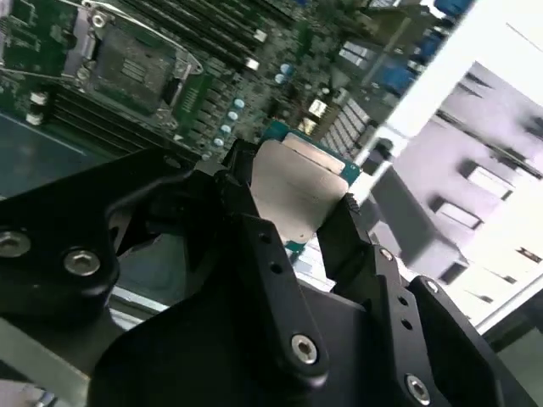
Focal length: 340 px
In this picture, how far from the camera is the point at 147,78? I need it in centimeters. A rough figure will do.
29

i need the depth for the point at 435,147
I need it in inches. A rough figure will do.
13

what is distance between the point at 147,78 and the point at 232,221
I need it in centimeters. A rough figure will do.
25

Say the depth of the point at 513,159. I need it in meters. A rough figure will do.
0.32

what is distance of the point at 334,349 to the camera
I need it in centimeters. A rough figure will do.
8

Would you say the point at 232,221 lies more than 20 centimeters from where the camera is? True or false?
False

